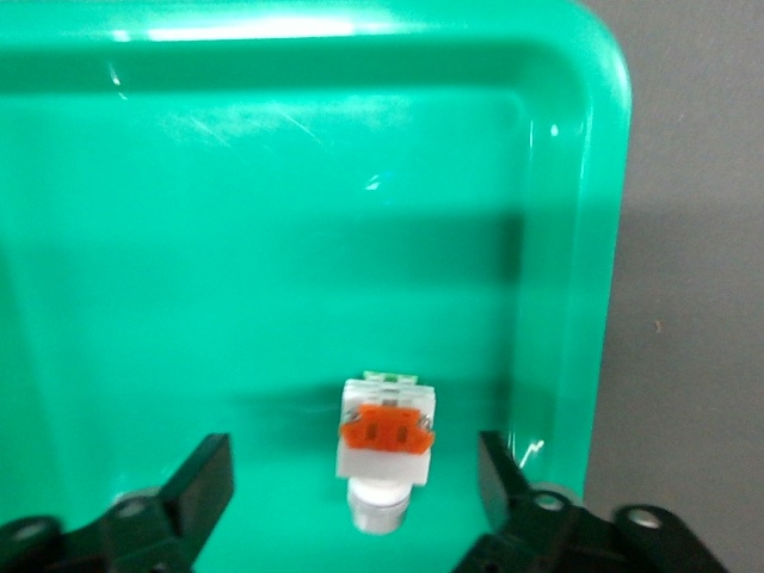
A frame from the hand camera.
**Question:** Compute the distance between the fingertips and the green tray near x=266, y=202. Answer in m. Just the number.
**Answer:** 0.105

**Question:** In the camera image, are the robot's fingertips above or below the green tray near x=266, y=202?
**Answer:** below

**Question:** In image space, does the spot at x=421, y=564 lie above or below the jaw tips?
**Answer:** below

